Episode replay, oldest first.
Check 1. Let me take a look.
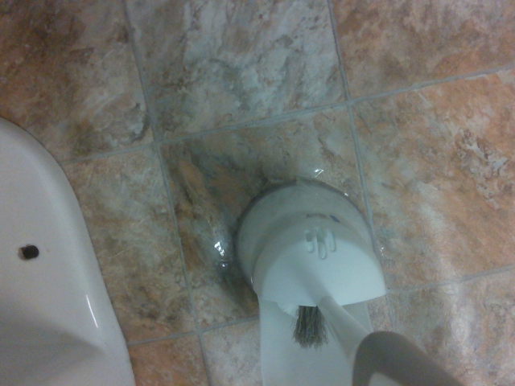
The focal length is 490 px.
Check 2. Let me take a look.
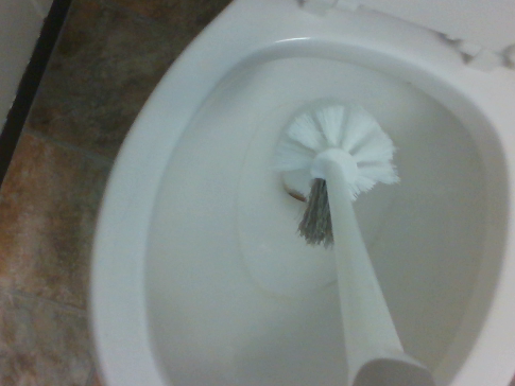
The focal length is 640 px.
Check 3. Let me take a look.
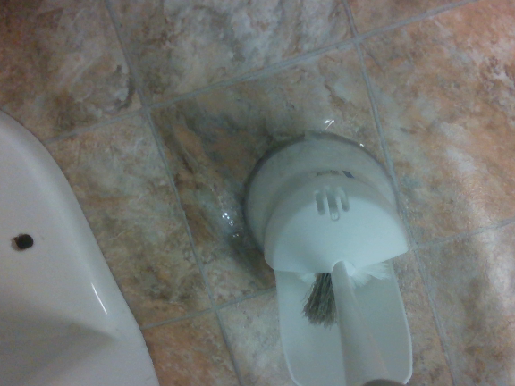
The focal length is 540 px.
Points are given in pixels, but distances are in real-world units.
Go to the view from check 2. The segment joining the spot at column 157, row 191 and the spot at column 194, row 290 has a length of 0.134 meters.
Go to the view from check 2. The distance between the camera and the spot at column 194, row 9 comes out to 0.846 meters.
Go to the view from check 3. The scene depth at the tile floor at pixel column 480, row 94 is 0.471 meters.
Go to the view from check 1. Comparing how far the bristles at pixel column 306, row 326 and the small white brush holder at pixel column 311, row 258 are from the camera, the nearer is the small white brush holder.
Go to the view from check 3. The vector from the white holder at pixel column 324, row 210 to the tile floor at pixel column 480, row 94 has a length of 0.228 meters.
